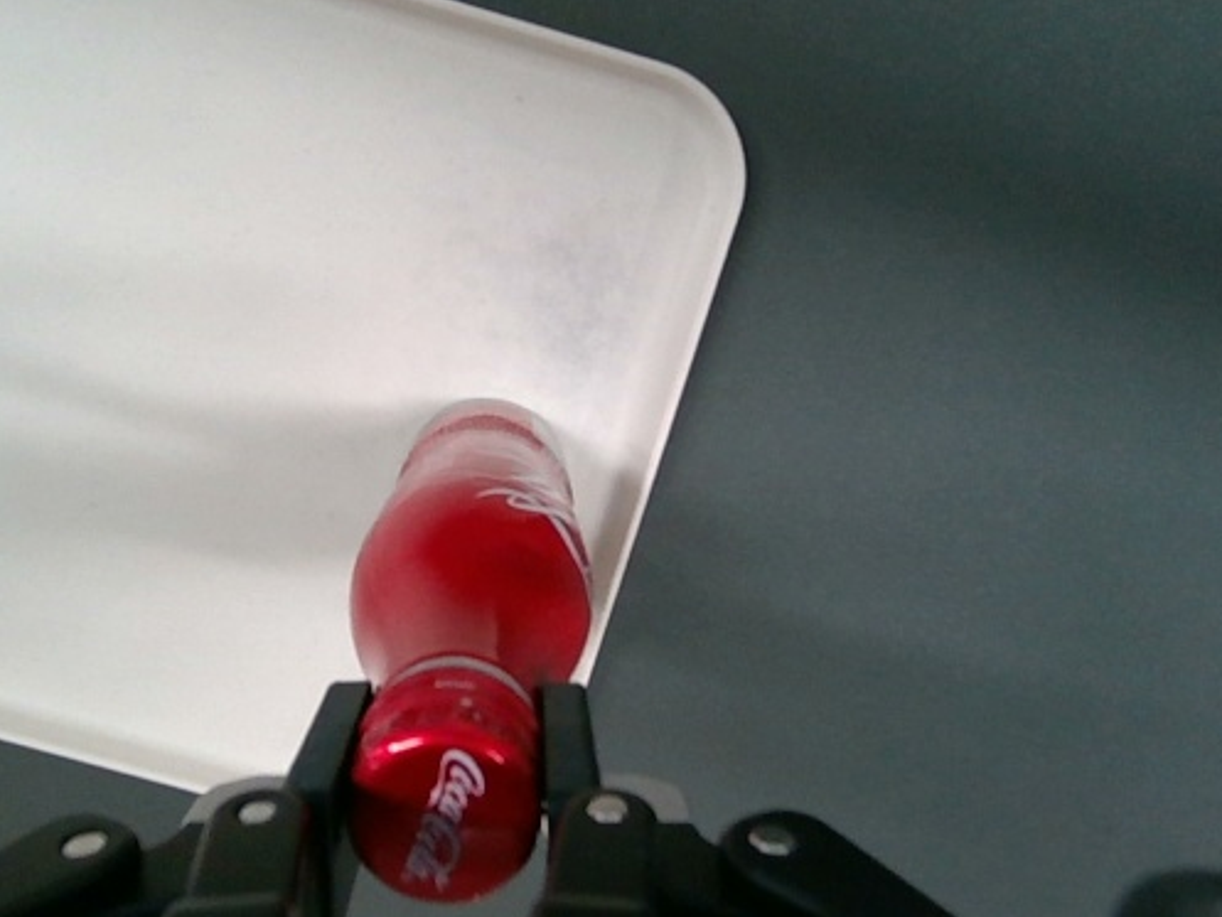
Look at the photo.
Input: The red cap — how wide is it in reality in inches?
Output: 1.0
Input: How far back from the lens is the bottle in inches?
Output: 6.9
